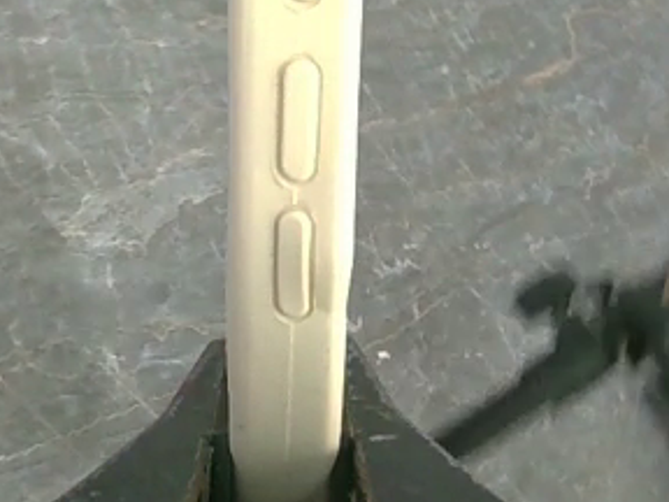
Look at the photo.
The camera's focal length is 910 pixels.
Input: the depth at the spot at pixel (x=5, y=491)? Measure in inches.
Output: 14.8 in
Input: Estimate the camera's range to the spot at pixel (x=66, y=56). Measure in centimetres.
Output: 46.4 cm
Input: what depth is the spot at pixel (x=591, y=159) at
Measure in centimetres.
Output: 70.2 cm
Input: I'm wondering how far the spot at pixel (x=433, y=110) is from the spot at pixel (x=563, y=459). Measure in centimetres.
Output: 24.0 cm
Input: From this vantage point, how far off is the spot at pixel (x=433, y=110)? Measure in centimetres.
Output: 61.6 cm
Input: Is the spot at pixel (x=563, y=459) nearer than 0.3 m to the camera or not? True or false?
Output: false
